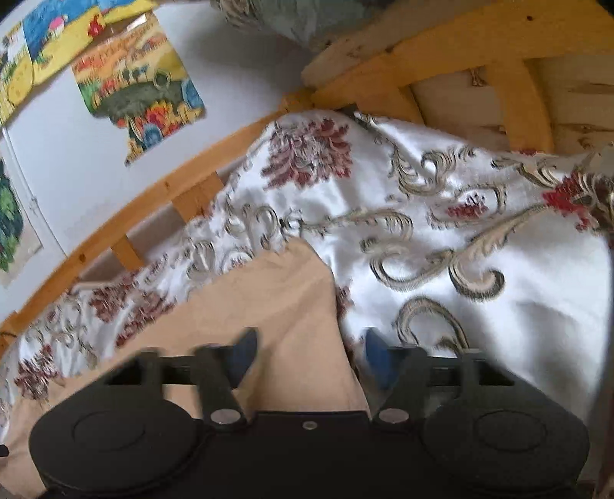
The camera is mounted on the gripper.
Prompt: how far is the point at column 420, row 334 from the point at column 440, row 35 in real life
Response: 0.287 m

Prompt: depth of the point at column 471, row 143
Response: 0.231 m

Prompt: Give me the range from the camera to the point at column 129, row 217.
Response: 0.551 m

